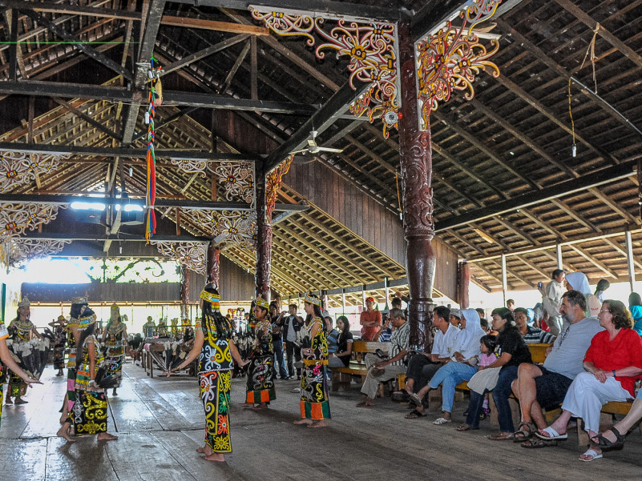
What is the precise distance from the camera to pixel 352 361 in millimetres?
9790

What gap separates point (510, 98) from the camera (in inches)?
429

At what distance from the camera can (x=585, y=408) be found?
15.0 feet

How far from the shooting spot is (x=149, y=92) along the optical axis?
8.78 meters

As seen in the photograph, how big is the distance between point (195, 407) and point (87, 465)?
318 centimetres

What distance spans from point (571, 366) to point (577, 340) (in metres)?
0.21

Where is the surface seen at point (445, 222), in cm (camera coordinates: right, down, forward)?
(292, -44, 1529)

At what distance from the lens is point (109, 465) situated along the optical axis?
4335 millimetres

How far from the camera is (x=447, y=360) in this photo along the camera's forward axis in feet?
21.0

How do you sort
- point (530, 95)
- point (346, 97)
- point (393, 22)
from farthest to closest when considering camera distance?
point (530, 95)
point (346, 97)
point (393, 22)

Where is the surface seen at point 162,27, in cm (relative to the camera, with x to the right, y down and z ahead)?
(-298, -400, 1173)

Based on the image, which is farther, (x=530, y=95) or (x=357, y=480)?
(x=530, y=95)

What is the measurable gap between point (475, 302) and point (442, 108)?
8350mm

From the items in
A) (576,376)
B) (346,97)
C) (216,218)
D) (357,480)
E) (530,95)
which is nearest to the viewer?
(357,480)

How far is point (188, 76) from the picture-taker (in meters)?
12.9

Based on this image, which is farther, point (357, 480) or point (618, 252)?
point (618, 252)

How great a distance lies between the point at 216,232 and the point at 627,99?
8374 millimetres

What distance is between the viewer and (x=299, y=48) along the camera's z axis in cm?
1071

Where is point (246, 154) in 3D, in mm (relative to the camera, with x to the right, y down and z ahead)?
(-1516, -1741, 12805)

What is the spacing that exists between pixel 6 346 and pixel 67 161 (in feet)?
38.0

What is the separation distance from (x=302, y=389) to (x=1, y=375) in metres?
3.02

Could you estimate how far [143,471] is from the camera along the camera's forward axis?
4.12 m

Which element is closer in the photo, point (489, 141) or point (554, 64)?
point (554, 64)
